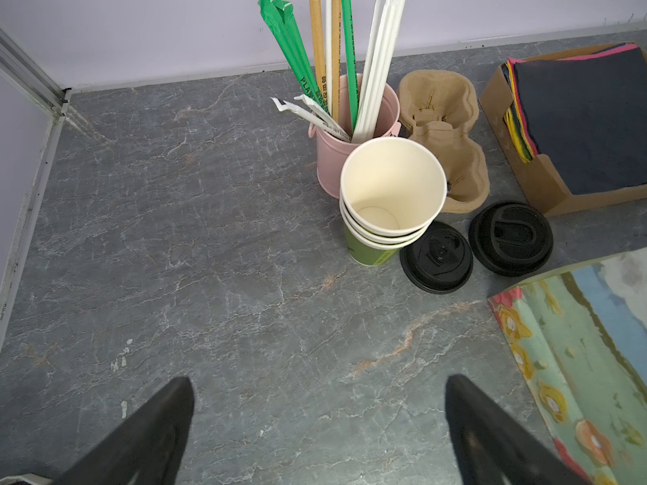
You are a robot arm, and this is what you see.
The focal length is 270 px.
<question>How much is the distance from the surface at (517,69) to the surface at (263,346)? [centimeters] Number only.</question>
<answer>48.3</answer>
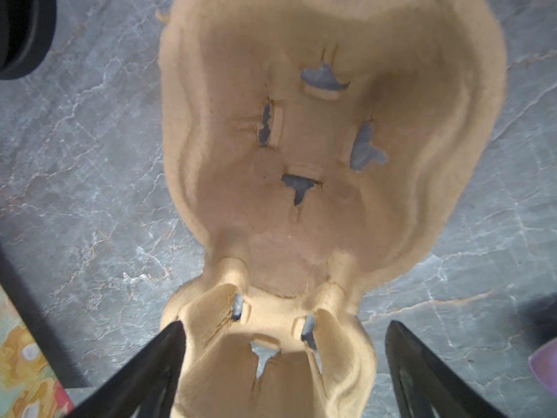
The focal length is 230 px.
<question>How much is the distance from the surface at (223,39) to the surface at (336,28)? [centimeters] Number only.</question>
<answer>3.8</answer>
